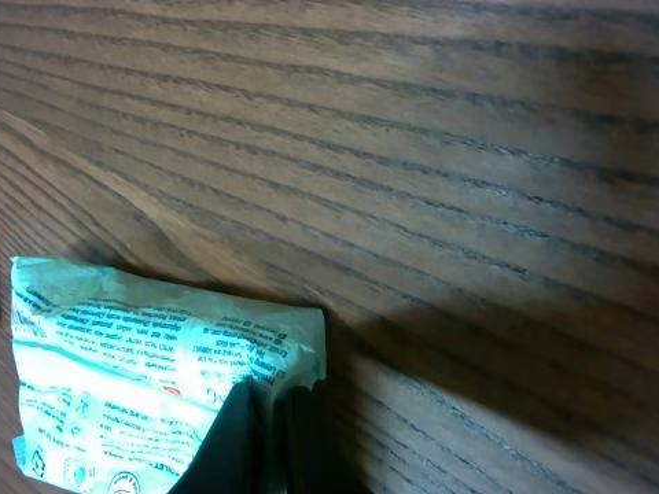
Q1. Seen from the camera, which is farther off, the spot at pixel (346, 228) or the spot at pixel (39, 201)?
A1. The spot at pixel (39, 201).

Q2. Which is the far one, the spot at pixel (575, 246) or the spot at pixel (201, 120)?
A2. The spot at pixel (201, 120).

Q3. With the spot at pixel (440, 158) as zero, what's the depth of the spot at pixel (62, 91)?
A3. 5.1 cm.

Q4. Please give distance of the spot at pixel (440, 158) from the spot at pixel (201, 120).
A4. 6.5 cm.

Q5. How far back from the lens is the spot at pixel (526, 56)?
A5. 8.1 cm.

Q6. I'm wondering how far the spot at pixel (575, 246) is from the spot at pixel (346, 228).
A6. 4.5 cm.

